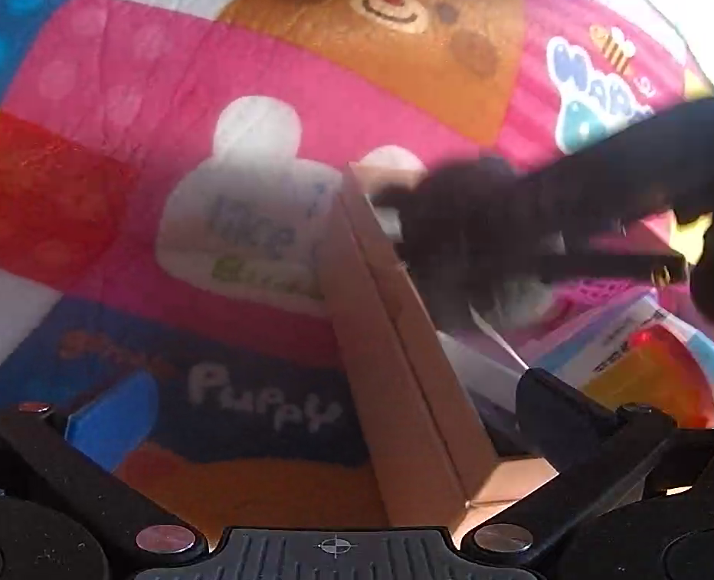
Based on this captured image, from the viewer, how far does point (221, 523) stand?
6.87 inches

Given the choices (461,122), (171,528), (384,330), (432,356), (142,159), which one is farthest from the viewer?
(461,122)

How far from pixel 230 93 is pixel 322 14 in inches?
3.16

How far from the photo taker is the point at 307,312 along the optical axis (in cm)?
28.7

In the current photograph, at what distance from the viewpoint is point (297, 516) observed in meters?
0.19

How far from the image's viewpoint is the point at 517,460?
0.451 ft

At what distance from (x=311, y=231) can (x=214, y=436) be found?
0.476ft

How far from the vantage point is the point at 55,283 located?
253 mm

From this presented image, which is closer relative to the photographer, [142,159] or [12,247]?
[12,247]

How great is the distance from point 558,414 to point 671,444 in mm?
33

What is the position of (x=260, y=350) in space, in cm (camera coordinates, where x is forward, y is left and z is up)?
(25.5, 4.3, -2.8)

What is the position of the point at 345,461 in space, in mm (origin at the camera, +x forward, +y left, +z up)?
(212, 4, -66)

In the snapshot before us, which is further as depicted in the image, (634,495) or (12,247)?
(12,247)

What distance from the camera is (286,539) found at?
0.212ft

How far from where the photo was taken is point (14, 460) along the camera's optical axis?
0.08m

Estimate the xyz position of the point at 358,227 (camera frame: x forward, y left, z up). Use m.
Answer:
(0.253, -0.001, 0.027)

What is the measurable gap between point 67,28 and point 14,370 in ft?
0.66

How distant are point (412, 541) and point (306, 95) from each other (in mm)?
283

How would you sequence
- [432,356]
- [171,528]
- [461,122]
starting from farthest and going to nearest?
[461,122] → [432,356] → [171,528]

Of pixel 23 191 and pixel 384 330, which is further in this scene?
pixel 23 191

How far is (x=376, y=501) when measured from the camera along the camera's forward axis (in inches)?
7.85

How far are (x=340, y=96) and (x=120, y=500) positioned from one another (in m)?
0.28

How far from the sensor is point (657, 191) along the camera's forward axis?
135 mm
